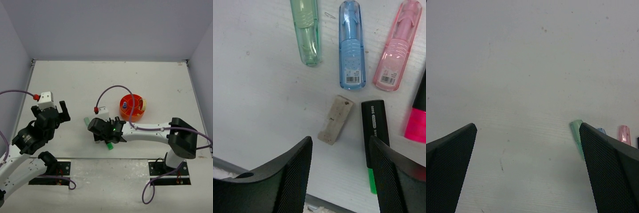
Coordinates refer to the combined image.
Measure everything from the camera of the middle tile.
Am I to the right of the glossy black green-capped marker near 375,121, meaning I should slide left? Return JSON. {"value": false}
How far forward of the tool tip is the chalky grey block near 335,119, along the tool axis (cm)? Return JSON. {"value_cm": 4.4}
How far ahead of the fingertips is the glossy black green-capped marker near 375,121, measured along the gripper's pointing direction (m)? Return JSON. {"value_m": 0.036}
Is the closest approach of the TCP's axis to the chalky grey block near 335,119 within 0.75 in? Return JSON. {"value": false}
